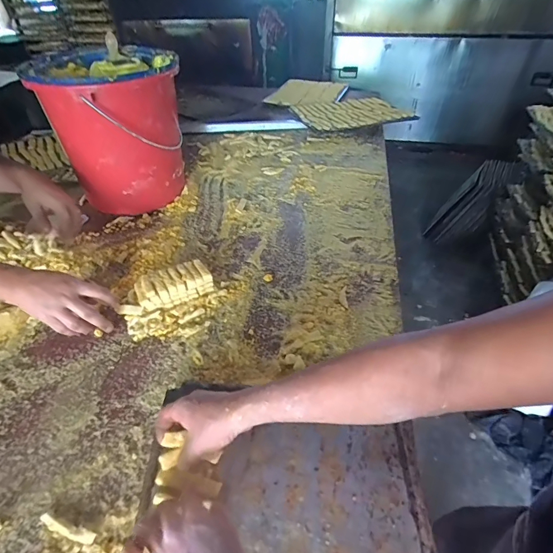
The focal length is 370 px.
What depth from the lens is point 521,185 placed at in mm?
1672

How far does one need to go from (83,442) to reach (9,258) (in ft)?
1.732

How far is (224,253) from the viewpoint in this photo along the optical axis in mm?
864

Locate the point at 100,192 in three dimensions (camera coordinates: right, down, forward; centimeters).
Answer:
(-44.2, -21.1, 93.9)

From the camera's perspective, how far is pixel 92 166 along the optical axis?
887 mm

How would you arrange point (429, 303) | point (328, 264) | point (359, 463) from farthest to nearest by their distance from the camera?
point (429, 303), point (328, 264), point (359, 463)

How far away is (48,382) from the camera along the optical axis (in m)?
0.610

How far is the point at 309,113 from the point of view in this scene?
147.9 cm

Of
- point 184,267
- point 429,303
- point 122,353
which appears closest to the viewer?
point 122,353

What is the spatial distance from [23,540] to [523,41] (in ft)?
9.888

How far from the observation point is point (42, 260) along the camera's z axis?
843 mm

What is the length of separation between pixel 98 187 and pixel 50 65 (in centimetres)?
31.8

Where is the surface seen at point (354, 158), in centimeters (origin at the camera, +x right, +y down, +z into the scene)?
(25.7, -39.2, 123.2)

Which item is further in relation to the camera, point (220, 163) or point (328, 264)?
point (220, 163)

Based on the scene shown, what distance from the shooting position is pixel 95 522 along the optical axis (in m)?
0.455

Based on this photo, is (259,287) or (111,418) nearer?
(111,418)

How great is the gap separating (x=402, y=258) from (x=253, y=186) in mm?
1188

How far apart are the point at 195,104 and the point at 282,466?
1.630 metres

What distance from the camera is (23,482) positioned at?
0.494 meters

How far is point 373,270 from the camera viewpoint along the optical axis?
80.9 centimetres

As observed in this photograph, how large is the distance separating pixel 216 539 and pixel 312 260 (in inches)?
22.90

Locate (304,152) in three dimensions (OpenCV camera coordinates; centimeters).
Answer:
(10.0, -43.5, 130.1)

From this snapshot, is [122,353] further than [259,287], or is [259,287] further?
[259,287]
